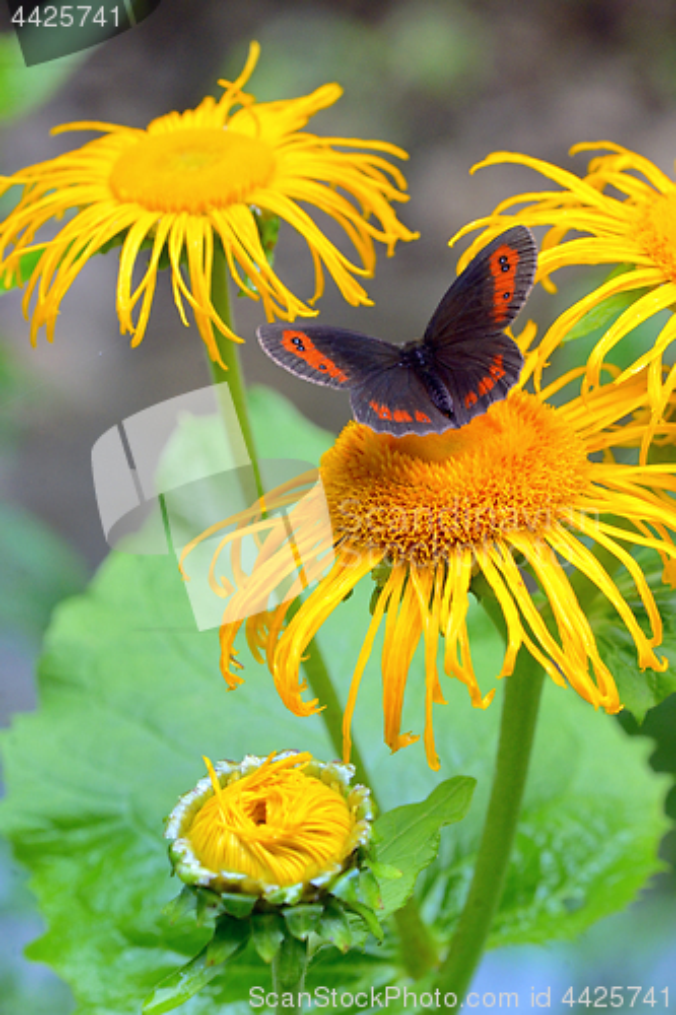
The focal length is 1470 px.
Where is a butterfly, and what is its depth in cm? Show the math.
Pixel: (431, 360)
Opposite edges: (303, 378), (526, 297)
Apparent size = √((526 − 303)² + (378 − 297)²) = 237 px
Real size ≈ 3.0 cm
Distance = focal length × real size / apparent size = 1470 × 3.0 / 237 = 18.6 cm
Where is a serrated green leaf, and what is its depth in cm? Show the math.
Pixel: (417, 837)
Opposite edges: (382, 914), (457, 776)
Apparent size = √((457 − 382)² + (914 − 776)²) = 157 px
Real size ≈ 2.2 cm
Distance = focal length × real size / apparent size = 1470 × 2.2 / 157 = 20.6 cm
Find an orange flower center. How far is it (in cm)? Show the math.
Pixel: (453, 482)
Opposite edges: (329, 506), (585, 455)
Apparent size = √((585 − 329)² + (506 − 455)²) = 261 px
Real size ≈ 3.4 cm
Distance = focal length × real size / apparent size = 1470 × 3.4 / 261 = 19.1 cm
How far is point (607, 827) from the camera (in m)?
0.296
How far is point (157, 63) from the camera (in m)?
0.246
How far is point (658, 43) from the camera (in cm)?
25.3
